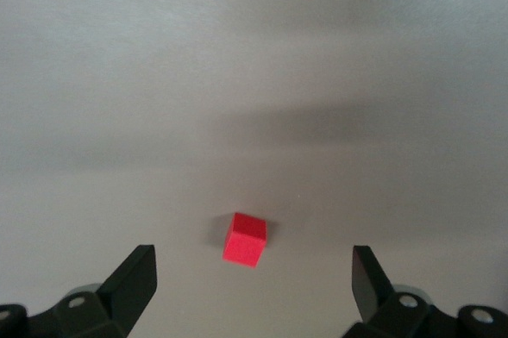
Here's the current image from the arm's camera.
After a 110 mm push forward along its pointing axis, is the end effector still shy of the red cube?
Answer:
yes
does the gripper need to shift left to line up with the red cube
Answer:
yes
